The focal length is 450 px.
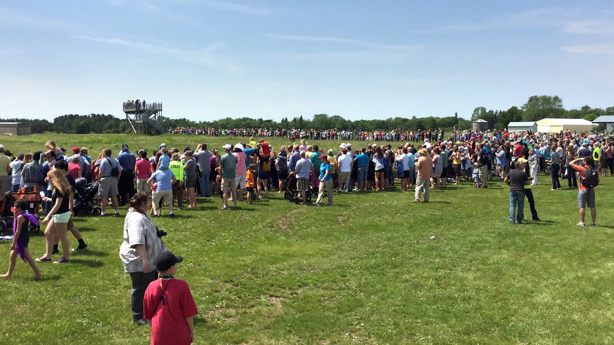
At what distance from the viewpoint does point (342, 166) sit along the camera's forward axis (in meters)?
17.8

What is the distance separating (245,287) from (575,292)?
563 cm

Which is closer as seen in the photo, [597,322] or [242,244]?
[597,322]

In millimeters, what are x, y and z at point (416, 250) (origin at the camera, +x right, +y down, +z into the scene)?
(2524, 1785, 10336)

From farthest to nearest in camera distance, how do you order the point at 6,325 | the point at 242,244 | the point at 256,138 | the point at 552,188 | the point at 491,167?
the point at 256,138, the point at 491,167, the point at 552,188, the point at 242,244, the point at 6,325

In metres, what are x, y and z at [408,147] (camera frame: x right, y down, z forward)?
(4.47, -1.13, 19.88)

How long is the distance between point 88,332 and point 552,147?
24580 millimetres

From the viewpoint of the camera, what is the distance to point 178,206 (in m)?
14.3

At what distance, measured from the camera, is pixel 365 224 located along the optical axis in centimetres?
1293

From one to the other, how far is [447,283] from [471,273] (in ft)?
2.49

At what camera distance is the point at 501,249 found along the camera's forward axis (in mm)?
10172

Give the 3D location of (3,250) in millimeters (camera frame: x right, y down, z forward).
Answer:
(-6376, 1631, 9445)

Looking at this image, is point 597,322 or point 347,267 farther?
point 347,267

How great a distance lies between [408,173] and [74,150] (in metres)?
13.0

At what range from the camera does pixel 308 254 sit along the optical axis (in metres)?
9.99

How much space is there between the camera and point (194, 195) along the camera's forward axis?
14.2 meters

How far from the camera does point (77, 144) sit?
40.8 m

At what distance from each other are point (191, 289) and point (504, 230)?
8.34 meters

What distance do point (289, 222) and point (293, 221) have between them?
135mm

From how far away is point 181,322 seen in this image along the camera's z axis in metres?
4.37

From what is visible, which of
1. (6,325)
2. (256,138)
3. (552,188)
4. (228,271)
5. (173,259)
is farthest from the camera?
(256,138)

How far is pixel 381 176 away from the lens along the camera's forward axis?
1950 centimetres
